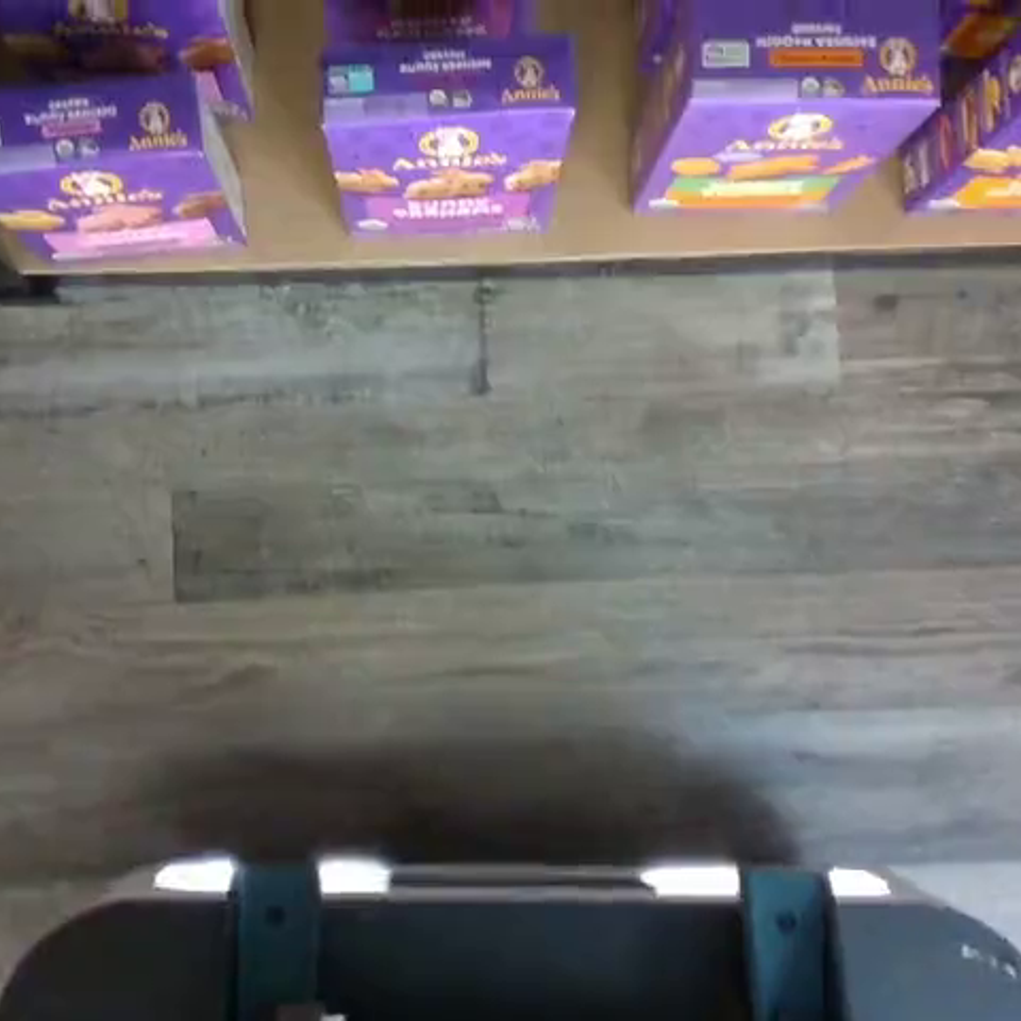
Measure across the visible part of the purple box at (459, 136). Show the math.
Real span ≈ 13.6 cm
Opposite edges: (329, 142), (569, 132)
Span in the image = √((569 − 329)² + (142 − 132)²) = 240 px
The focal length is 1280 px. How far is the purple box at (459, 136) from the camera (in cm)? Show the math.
Distance = focal length × real span ÷ span in the image = 1280 × 13.6 ÷ 240 = 72.5 cm
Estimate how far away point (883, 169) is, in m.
0.900
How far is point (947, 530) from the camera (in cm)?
95.1
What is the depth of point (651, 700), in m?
0.939
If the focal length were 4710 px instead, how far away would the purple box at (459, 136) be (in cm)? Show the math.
Distance = focal length × real span ÷ span in the image = 4710 × 13.6 ÷ 240 = 266.9 cm
